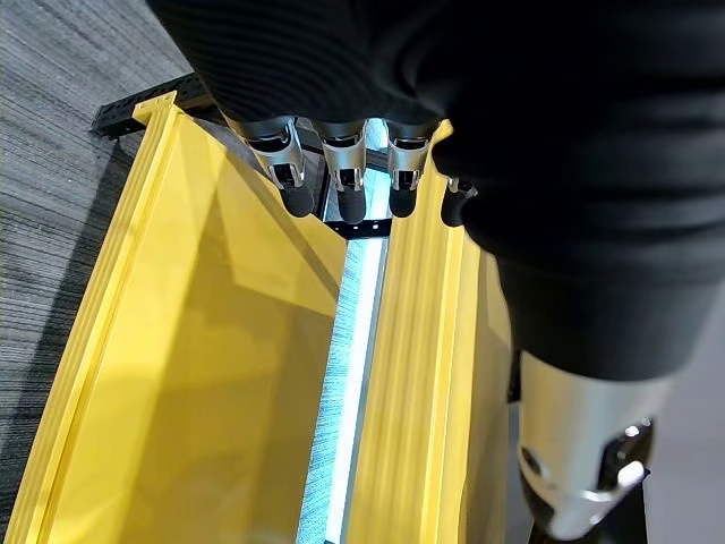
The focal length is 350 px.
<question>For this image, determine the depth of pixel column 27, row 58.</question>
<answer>38.6 centimetres</answer>
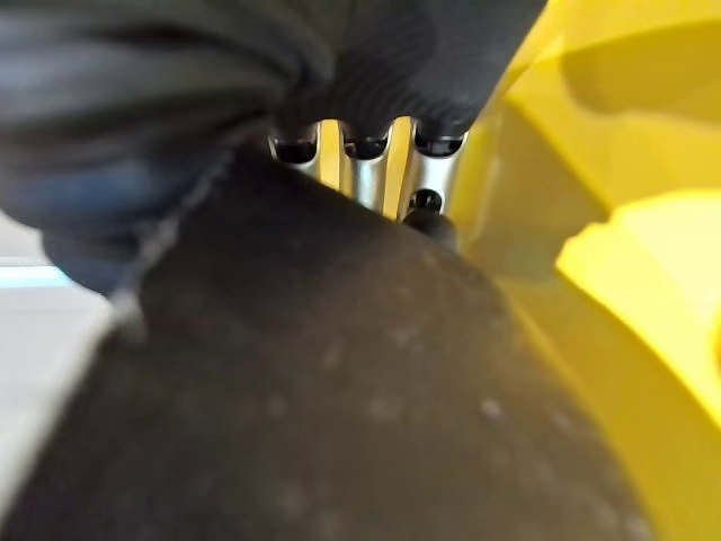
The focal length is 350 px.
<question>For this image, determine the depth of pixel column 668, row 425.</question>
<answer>12.6 centimetres</answer>
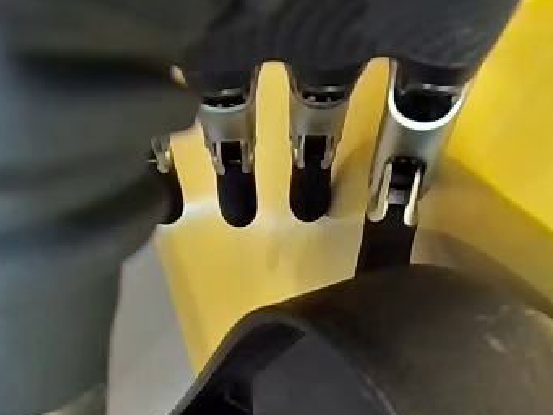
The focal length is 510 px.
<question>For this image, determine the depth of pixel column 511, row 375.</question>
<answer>9.0 centimetres</answer>
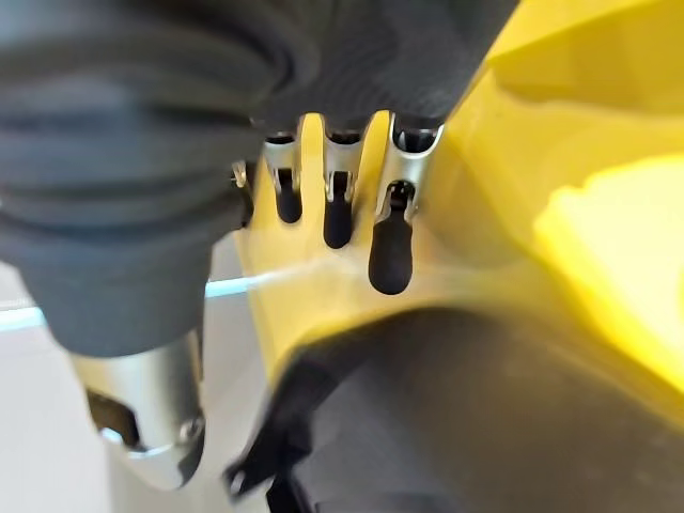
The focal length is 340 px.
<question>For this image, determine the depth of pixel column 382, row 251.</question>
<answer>12.8 centimetres</answer>
